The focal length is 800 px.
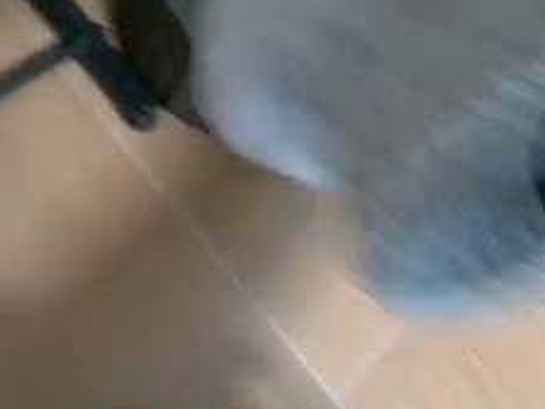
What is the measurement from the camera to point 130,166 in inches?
34.37

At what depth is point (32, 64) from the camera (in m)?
0.843

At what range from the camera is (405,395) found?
92.3cm

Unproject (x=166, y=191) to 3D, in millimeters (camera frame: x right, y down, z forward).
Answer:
(-120, -16, 878)

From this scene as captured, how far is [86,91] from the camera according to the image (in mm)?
877

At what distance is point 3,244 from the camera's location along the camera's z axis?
0.781m

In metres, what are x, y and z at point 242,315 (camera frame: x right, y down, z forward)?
(-0.036, 0.117, 0.870)

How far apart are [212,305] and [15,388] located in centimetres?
22.2

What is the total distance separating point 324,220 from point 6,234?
362 millimetres

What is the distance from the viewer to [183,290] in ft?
2.781

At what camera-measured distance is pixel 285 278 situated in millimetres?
906

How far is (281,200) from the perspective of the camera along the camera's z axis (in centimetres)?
93.3

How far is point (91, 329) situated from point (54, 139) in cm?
20.9

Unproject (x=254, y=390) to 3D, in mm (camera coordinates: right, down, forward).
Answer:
(-23, 193, 851)

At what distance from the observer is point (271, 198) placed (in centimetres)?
92.9
